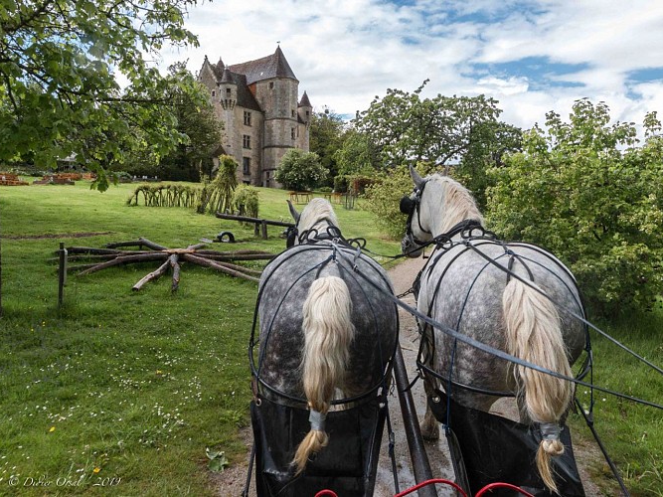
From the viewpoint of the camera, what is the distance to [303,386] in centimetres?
250

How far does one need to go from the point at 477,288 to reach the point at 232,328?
5.47m

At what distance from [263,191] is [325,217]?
132 feet

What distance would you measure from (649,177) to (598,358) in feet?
9.79

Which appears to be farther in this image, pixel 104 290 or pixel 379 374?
pixel 104 290

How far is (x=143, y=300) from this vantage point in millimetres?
8056

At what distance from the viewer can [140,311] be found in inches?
294

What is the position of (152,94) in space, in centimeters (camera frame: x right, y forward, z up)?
(-311, 706, 267)

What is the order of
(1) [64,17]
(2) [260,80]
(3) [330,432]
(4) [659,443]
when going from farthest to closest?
(2) [260,80]
(1) [64,17]
(4) [659,443]
(3) [330,432]

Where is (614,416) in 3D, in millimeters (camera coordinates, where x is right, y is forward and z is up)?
(3220, 4609, -1915)

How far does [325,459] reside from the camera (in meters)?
2.47

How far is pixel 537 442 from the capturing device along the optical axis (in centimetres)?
221

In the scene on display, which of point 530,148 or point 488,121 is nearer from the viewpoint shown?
point 530,148

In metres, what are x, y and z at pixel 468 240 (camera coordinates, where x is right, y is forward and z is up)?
(1.15, 3.41, 0.07)

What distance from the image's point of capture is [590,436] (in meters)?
4.36

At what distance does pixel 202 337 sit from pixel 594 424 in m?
5.54

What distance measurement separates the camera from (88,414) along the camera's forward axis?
4331 mm

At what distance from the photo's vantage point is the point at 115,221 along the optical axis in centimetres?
1721

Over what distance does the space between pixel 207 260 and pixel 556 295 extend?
9129 millimetres

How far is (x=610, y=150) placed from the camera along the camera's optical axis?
23.1 feet

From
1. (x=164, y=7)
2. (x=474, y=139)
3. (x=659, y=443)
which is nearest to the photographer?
(x=659, y=443)

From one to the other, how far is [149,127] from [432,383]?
20.8 feet
